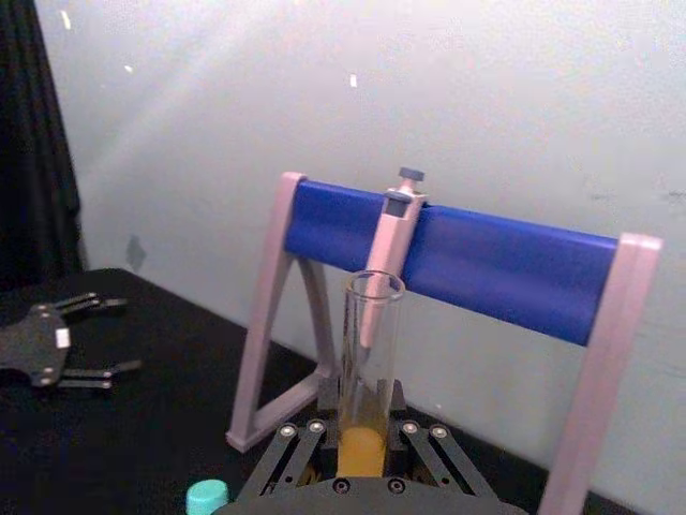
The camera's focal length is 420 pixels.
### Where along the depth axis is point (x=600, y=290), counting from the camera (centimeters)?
25.2

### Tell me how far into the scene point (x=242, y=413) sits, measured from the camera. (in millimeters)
419

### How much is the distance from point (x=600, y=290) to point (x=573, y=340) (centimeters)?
3.5

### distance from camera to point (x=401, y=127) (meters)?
0.431

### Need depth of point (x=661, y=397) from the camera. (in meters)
0.354

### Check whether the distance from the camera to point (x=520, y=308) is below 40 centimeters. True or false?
True

